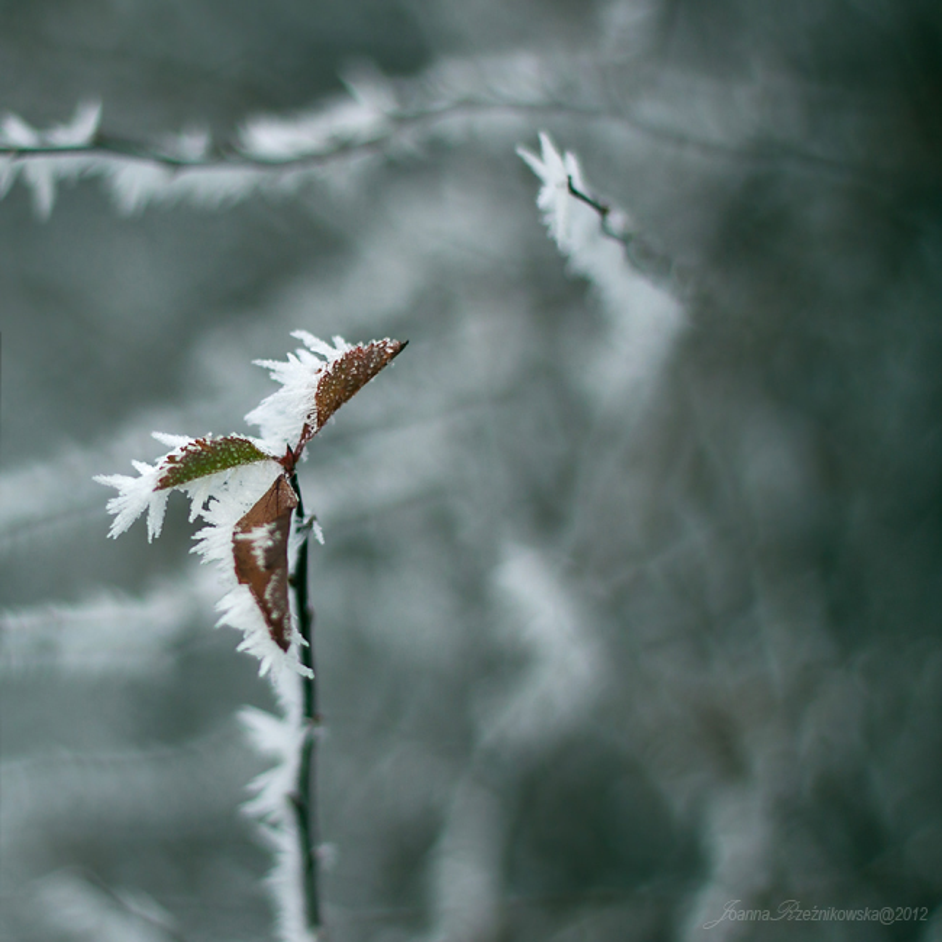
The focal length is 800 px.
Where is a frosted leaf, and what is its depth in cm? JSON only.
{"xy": [177, 477], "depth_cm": 14.7}
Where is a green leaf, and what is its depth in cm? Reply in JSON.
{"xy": [207, 458], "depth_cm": 14.9}
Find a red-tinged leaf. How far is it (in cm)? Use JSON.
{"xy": [267, 557], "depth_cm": 14.3}
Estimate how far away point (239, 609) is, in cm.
15.0
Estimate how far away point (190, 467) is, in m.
0.148
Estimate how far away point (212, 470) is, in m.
0.149
